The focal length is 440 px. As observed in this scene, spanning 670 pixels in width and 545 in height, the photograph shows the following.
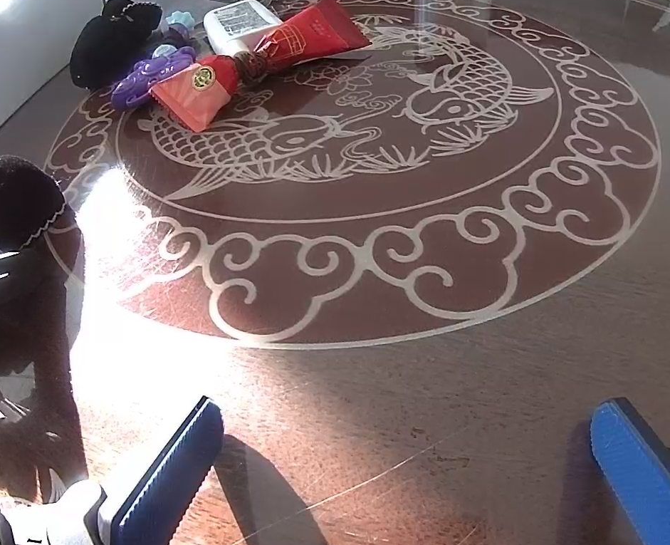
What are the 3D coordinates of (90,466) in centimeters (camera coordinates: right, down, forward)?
(-8.0, 5.9, 11.3)

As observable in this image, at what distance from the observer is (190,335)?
0.138m

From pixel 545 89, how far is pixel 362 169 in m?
0.119

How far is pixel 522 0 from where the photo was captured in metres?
0.295

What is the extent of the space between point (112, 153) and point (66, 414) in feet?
0.471

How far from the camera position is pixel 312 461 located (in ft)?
0.358

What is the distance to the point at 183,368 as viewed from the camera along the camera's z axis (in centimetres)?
13.1

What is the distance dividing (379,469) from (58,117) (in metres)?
0.311

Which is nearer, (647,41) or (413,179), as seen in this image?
(413,179)

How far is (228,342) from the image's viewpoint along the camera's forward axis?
134 millimetres

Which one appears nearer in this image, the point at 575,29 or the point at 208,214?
the point at 208,214

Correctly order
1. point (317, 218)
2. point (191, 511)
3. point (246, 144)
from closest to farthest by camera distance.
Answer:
point (191, 511) < point (317, 218) < point (246, 144)

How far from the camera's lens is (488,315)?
128 mm

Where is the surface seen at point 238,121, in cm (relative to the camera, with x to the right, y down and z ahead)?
(-5.1, -7.5, 20.9)

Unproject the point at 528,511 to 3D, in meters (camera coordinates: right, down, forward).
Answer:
(0.047, 0.061, 0.092)

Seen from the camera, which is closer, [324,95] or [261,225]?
[261,225]

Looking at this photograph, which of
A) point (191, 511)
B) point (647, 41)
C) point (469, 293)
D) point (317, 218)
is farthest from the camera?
point (647, 41)

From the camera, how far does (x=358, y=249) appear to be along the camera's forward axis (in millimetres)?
149

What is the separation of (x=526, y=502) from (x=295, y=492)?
6.0cm

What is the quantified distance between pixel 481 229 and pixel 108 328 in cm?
13.9

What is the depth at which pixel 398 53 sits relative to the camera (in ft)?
0.776

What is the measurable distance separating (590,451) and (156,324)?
0.141 metres

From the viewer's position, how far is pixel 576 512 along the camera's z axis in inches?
3.48
